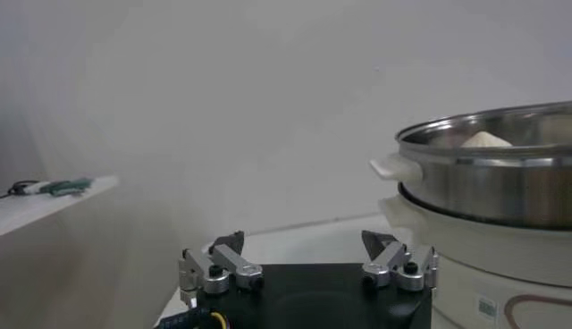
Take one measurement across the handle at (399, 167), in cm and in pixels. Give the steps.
Real span ≈ 5.7 cm
Opposite edges: (372, 167), (420, 167)
Span in the image = 420 - 372 = 48 px
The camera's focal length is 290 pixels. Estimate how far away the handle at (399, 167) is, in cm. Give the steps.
Depth = focal length · real span / span in the image = 290 · 5.7 / 48 = 34.4 cm
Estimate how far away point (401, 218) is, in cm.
34.4
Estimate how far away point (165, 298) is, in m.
0.745
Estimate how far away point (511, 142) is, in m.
0.438
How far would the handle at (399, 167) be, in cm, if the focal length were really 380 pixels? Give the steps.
Depth = focal length · real span / span in the image = 380 · 5.7 / 48 = 45.1 cm
